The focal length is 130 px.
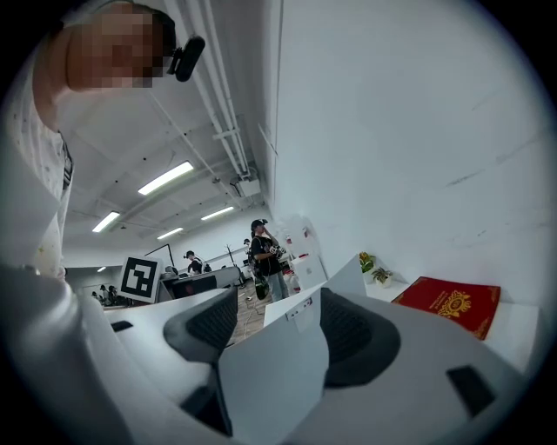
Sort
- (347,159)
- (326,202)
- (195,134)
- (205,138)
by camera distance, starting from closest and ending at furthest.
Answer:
(347,159)
(326,202)
(195,134)
(205,138)

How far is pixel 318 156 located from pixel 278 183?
55.53 inches

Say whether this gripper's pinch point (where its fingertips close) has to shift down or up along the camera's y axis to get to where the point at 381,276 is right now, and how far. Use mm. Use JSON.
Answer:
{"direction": "down", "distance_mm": 159}

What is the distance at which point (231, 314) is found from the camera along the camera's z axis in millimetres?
81

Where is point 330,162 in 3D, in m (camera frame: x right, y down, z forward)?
(0.278, -0.326, 0.625)

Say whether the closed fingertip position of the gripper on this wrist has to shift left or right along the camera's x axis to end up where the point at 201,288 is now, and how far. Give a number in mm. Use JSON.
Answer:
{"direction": "left", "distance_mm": 106}

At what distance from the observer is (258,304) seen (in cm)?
258.6

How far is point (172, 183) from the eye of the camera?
2681 mm

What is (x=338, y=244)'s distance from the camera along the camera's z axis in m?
0.85

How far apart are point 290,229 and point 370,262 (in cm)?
87.4

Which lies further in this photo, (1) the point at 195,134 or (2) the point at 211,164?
(2) the point at 211,164

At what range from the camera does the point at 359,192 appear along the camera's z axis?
50.9 cm

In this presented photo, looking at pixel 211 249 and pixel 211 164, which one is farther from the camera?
pixel 211 249

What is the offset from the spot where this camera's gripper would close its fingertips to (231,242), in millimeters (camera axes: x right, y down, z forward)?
(-1543, 570, 4208)

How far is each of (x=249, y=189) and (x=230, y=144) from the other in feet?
5.43

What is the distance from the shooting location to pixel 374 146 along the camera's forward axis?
1.126 feet

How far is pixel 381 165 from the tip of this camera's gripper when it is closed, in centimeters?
50.0

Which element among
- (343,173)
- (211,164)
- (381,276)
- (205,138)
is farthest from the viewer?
(211,164)

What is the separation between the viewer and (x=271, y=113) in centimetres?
105.9

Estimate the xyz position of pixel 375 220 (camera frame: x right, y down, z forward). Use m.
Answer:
(0.405, -0.015, 0.467)

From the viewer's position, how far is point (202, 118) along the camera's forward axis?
1718 millimetres

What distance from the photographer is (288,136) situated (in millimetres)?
976

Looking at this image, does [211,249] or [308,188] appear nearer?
[308,188]

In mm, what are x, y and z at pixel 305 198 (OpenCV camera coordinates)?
(257, -235, 1188)

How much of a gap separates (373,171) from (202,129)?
109.64 inches

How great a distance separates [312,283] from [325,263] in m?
0.26

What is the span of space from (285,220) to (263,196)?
3.46m
